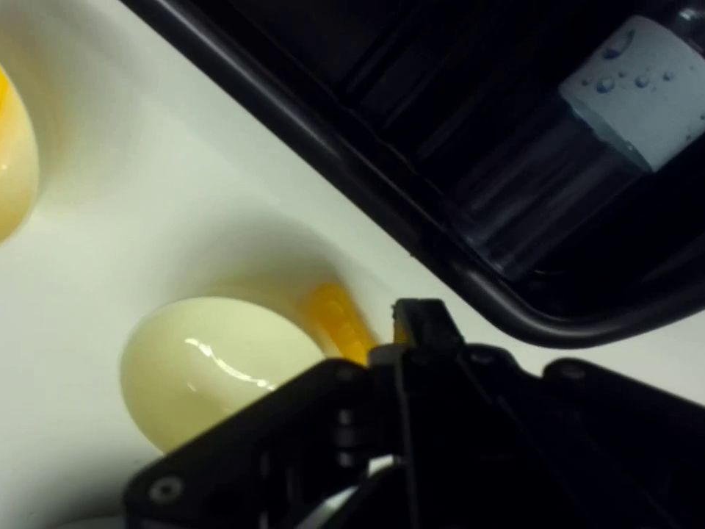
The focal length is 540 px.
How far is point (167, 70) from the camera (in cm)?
18.2
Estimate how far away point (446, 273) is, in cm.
16.8
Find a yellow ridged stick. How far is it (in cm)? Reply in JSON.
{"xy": [335, 317], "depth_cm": 20.8}
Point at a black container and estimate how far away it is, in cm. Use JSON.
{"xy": [476, 288], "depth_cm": 16.8}
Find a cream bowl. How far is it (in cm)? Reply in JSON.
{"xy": [214, 359], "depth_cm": 22.9}
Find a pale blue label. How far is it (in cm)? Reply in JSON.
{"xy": [650, 92], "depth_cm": 13.2}
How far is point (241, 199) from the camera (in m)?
0.20
